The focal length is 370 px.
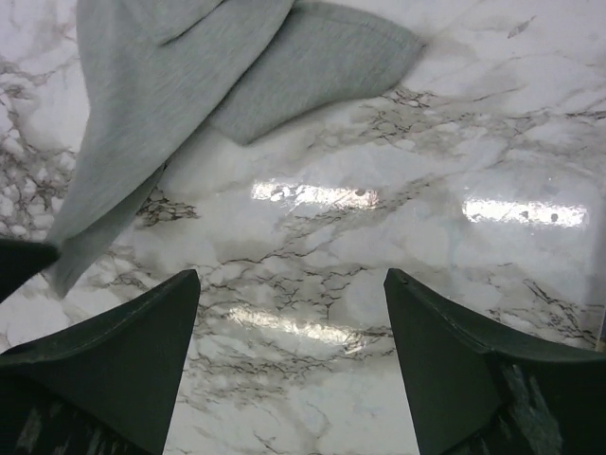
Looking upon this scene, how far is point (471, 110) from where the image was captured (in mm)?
249

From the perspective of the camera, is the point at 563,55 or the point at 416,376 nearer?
the point at 416,376

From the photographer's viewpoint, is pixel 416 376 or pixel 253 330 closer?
pixel 416 376

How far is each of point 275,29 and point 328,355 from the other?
10.20 inches

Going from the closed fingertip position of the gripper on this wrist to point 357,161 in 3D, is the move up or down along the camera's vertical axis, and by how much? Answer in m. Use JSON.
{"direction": "up", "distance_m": 0.070}

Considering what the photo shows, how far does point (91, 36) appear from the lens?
0.336 meters

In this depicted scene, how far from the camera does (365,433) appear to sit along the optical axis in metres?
0.282

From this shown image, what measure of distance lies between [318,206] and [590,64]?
0.194 m

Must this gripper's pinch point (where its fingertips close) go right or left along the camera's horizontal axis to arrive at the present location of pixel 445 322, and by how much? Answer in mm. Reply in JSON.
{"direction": "right", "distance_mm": 40}

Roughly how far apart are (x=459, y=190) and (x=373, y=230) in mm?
65

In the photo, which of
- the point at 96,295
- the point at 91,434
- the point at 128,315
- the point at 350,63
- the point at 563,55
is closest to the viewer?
the point at 91,434

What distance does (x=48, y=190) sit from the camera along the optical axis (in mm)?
387

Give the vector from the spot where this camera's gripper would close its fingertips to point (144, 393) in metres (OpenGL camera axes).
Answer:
(-0.037, -0.025, 0.050)

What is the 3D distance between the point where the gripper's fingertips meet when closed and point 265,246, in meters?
0.157

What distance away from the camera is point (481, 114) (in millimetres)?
246

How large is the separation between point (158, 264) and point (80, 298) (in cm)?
11.0

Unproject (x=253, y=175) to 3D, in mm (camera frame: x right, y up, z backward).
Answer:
(-43, 44, -305)

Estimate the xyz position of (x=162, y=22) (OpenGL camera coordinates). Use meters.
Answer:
(-0.126, 0.183, -0.325)

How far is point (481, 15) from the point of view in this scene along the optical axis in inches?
9.61

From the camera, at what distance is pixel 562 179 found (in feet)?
0.761

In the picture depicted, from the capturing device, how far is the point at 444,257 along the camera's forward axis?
25.8 centimetres

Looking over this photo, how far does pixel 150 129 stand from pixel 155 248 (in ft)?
0.354

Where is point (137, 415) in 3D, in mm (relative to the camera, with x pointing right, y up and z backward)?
(-44, -48, -96)

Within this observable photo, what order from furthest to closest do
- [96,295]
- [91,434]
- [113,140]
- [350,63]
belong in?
[96,295], [113,140], [350,63], [91,434]

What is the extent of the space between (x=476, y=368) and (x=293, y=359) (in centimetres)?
24.6

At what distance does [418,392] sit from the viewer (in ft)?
0.352
